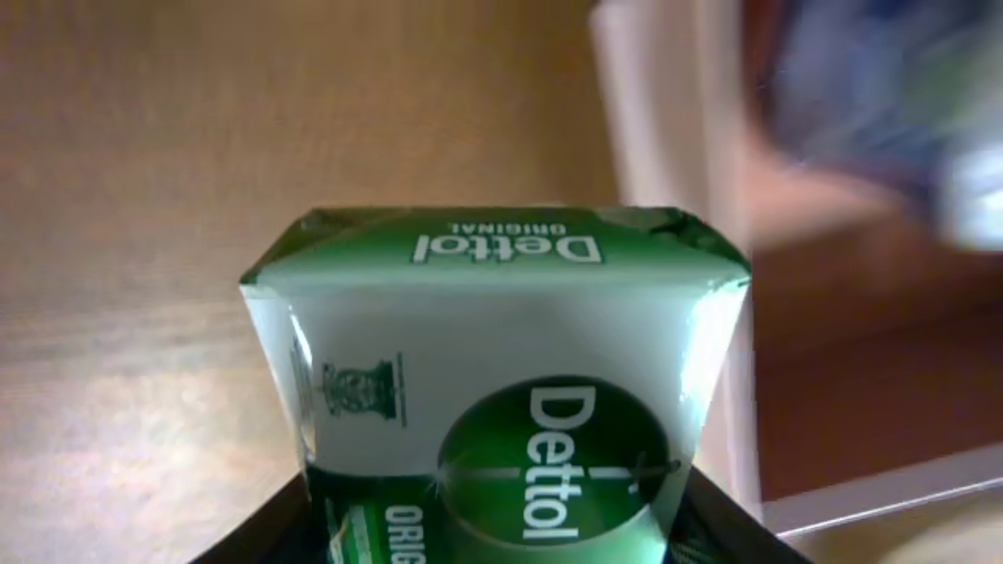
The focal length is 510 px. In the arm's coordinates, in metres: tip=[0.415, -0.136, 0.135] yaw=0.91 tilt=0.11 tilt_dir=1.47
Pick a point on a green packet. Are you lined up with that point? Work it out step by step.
Green packet: pixel (496, 339)
Where the gripper would land: (473, 234)
Gap right in the image: about -0.002 m
Gap up in the image: about 0.040 m, ignoring height (the point only appears below the landing spot because of the viewpoint)
Image right, in the arm's axes = (cos(yaw), sin(yaw)) = (cos(0.91), sin(0.91)) = (0.614, 0.790)
Image up, in the arm's axes = (-sin(yaw), cos(yaw)) = (-0.790, 0.614)
Move = gap right * image right + gap up * image up = -0.002 * (0.614, 0.790) + 0.040 * (-0.790, 0.614) = (-0.033, 0.023) m
New position = tip + move = (0.415, -0.136) + (-0.033, 0.023) = (0.382, -0.113) m
Length of the move = sqrt((-0.033)^2 + 0.023^2) = 0.040 m
Lined up (within 0.02 m)? 0.040 >= 0.02, so no
